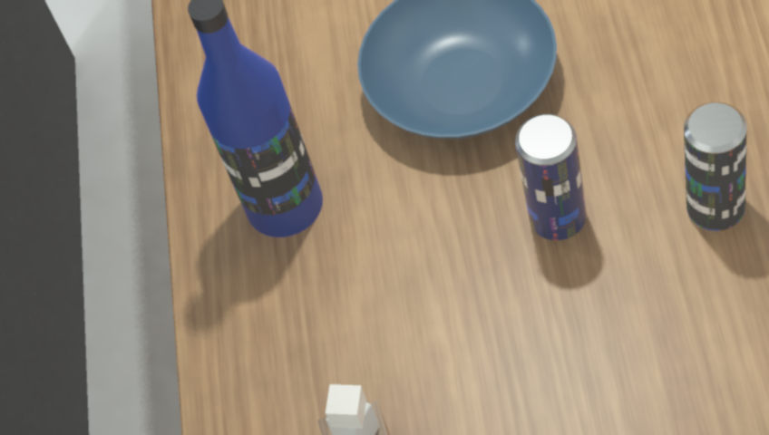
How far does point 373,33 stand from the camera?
1.688 m

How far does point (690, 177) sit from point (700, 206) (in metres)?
0.038

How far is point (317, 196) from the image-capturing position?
162.3cm

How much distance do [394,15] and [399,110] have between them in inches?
4.07

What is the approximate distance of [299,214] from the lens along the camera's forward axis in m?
1.607

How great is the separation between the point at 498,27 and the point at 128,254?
868 mm

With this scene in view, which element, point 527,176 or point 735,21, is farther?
point 735,21

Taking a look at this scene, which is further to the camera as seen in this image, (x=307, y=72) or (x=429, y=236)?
(x=307, y=72)

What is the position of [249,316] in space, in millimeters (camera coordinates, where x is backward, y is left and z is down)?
(-1588, 125, 92)

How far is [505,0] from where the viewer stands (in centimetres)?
169.4

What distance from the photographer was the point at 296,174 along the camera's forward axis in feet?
5.131

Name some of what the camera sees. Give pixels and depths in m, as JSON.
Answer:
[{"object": "bowl", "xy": [456, 63], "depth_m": 1.700}, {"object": "block", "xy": [345, 406], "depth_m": 1.382}]

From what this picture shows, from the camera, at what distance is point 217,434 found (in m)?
1.528

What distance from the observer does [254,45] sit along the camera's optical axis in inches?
69.34

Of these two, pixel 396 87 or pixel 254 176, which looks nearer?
pixel 254 176

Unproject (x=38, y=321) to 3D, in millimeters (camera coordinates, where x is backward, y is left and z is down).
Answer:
(-2121, 428, 129)

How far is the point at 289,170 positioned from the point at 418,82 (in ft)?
0.681

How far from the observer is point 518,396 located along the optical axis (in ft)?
4.916
